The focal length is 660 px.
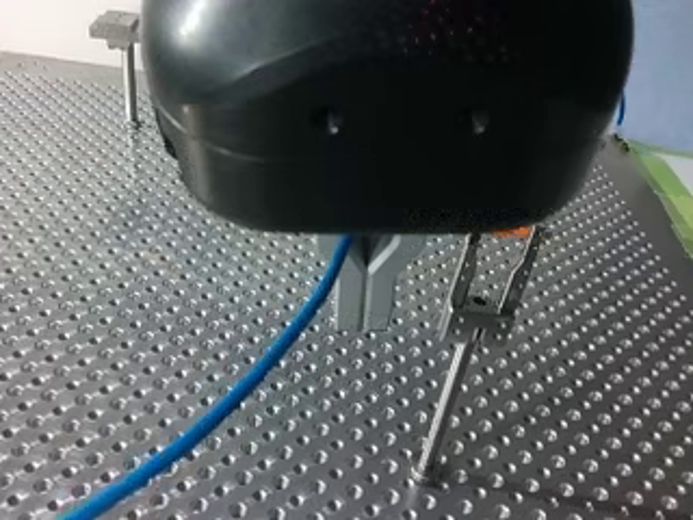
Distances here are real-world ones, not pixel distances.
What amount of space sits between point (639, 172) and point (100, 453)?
65.5cm

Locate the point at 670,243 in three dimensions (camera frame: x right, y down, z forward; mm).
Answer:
(304, -15, 637)

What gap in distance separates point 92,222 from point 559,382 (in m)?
0.378

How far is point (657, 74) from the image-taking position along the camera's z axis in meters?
0.856

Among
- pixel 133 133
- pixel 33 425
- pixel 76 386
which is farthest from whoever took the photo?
pixel 133 133

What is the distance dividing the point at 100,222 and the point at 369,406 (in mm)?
278

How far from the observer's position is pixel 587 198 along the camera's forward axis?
0.693 m

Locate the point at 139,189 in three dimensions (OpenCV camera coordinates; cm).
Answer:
(-18.4, -6.3, 58.2)

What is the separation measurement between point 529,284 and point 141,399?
0.322 meters

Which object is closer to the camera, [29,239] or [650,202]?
[29,239]

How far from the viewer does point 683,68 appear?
85.3 centimetres

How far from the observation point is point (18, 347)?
40.3 centimetres

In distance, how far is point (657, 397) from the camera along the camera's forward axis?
452mm

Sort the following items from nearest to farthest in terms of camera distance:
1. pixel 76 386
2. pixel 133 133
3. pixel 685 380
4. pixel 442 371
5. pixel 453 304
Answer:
pixel 453 304
pixel 76 386
pixel 442 371
pixel 685 380
pixel 133 133

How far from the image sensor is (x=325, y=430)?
38.8cm

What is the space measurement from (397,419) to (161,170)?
35.0 centimetres

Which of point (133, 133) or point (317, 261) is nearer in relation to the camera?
point (317, 261)

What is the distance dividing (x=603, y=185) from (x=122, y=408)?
55.9cm

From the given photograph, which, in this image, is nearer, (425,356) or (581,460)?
(581,460)

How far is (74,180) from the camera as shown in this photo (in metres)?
0.578

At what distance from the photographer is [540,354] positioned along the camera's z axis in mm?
472

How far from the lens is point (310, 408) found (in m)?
0.397

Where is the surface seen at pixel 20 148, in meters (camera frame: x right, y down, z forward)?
(-0.308, -0.105, 0.613)
